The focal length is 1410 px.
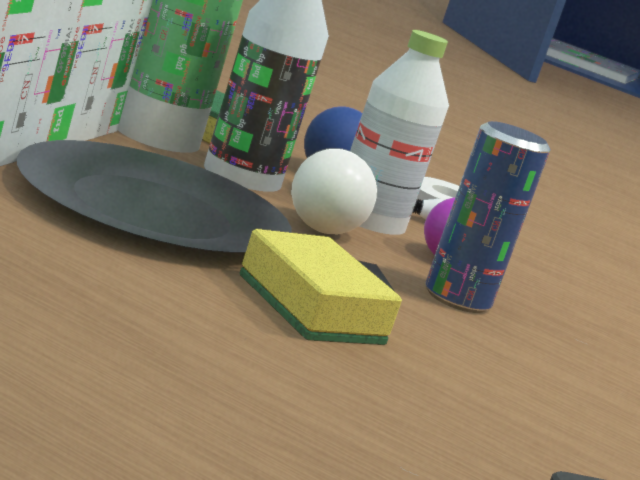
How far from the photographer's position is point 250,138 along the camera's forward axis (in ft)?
3.768

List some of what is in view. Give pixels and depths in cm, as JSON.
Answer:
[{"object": "bottle", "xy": [402, 130], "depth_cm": 113.2}, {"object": "can", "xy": [487, 216], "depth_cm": 100.9}]

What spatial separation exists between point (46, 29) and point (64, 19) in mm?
25

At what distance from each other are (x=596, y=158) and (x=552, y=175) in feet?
0.649

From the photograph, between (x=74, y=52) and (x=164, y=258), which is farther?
(x=74, y=52)

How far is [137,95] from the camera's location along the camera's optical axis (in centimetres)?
118.8

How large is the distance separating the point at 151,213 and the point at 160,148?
0.190 m

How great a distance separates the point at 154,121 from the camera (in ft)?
3.891

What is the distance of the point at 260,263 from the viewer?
93.7cm

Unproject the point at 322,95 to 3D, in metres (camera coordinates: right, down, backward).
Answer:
(0.003, -0.165, -1.607)

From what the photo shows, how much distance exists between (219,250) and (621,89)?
1584 mm

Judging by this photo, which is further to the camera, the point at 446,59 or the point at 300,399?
the point at 446,59

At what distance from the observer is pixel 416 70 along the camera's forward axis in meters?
1.131

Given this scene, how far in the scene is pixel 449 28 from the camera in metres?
2.484

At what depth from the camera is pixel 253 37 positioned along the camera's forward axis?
113.4 cm

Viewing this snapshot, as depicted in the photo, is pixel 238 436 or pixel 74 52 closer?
pixel 238 436

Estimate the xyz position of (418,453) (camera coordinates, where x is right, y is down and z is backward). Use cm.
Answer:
(5.4, 11.8, -77.8)

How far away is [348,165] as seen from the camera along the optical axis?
1.080 metres
